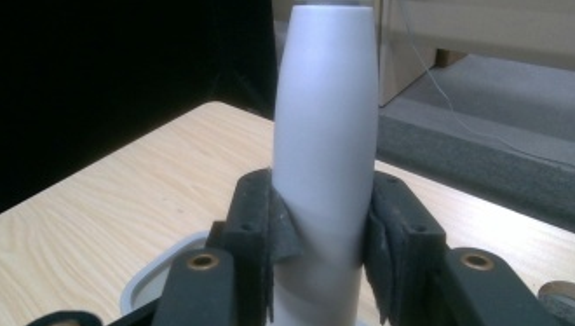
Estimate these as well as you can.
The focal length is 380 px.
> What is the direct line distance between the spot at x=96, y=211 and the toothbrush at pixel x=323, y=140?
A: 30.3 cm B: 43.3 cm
B: 43.3 cm
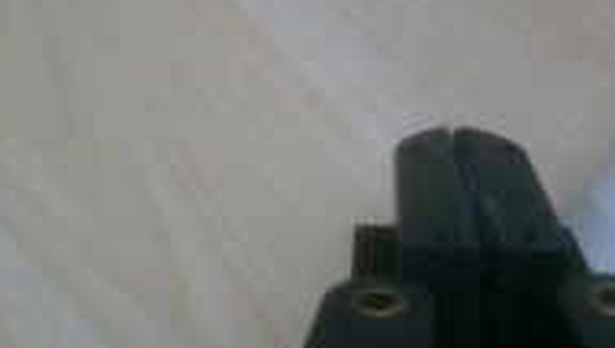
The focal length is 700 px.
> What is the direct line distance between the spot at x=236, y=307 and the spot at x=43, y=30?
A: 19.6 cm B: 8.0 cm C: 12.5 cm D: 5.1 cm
B: 8.0 cm
